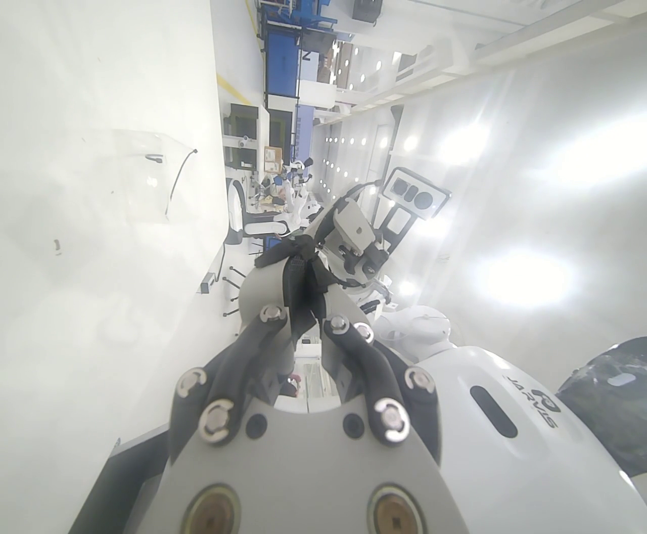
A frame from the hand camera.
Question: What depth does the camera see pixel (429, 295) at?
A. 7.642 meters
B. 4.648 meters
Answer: B. 4.648 meters

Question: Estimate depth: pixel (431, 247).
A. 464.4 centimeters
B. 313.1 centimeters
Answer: A. 464.4 centimeters

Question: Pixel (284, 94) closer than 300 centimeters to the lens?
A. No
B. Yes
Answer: A. No

